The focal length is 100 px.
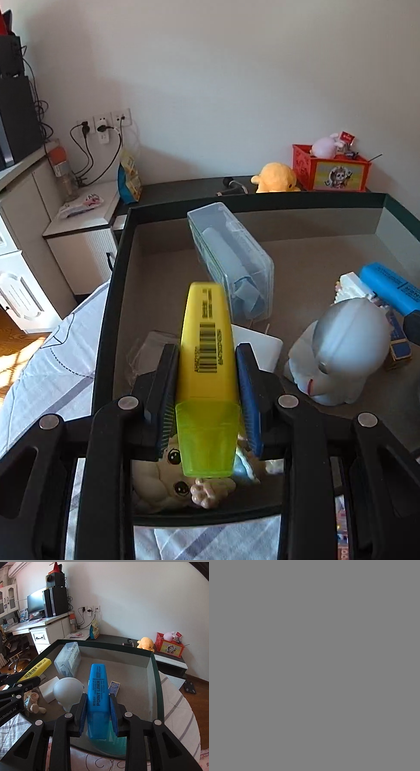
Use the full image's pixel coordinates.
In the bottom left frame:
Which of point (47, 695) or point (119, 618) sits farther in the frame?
point (119, 618)

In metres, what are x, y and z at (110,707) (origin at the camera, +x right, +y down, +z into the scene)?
(0.007, 0.043, 0.098)

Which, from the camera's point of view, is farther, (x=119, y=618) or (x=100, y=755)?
(x=119, y=618)

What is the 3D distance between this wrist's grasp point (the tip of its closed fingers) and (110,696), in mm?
28

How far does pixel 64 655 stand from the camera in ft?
0.667

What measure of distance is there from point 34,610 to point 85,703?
1.722 meters

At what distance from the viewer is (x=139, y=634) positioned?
114.1 centimetres

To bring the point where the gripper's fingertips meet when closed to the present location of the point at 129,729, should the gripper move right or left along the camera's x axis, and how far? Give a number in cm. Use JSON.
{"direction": "right", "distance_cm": 2.7}

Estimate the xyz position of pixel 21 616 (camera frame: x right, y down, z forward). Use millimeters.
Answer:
(-1676, -1079, 1317)

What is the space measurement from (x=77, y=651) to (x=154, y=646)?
1078 millimetres

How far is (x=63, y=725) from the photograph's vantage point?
0.059 meters

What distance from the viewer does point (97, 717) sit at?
9.0 cm

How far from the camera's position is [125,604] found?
0.968 metres

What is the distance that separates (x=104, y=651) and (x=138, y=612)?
1013mm

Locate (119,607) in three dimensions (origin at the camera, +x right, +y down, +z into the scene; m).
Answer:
(0.180, -0.694, 1.017)

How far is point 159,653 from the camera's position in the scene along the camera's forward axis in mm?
960

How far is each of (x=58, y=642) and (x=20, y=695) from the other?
229 millimetres

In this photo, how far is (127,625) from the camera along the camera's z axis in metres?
1.127

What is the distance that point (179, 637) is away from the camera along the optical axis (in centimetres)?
93.4

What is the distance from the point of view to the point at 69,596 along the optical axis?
1.036 m

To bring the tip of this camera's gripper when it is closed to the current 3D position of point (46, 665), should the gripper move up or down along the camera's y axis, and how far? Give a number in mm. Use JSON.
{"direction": "up", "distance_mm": 47}

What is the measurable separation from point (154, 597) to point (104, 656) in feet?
3.579

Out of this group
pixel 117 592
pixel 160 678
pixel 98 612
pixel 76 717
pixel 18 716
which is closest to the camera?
pixel 76 717

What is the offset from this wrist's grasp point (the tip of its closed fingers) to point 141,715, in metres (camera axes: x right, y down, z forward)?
(0.077, 0.044, 0.030)

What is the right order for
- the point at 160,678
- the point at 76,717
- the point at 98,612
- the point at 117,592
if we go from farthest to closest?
the point at 98,612 > the point at 117,592 > the point at 160,678 > the point at 76,717

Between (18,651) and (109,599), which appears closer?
(109,599)

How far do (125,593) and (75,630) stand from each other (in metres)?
0.797
